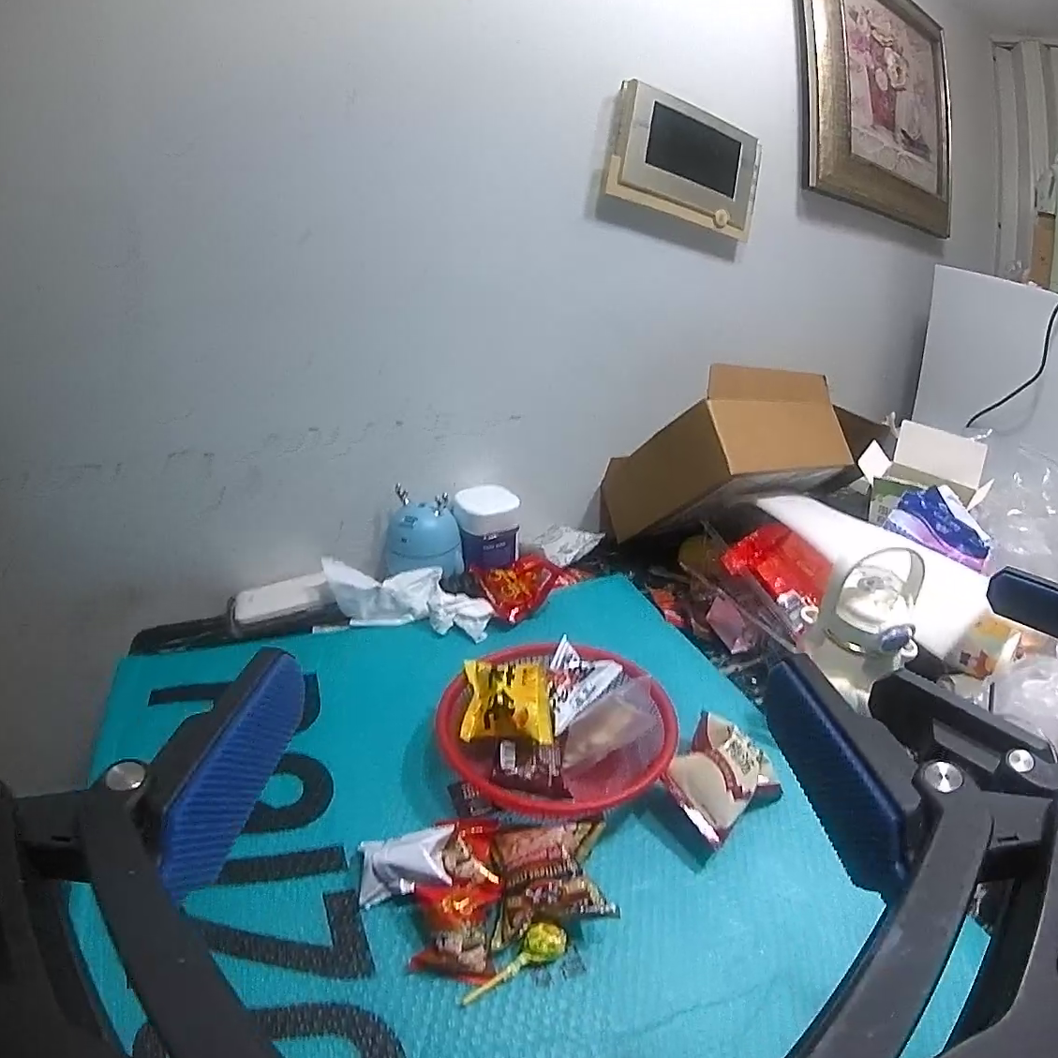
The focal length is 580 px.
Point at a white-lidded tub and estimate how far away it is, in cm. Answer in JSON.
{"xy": [487, 525], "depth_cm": 63.8}
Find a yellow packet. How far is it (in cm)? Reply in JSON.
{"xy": [506, 701], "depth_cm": 41.2}
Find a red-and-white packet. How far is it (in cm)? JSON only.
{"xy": [722, 776], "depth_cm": 35.5}
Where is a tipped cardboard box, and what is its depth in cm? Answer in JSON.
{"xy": [748, 439], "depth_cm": 57.8}
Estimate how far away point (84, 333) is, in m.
0.432
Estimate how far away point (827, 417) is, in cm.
65.5
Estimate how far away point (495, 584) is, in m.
0.614
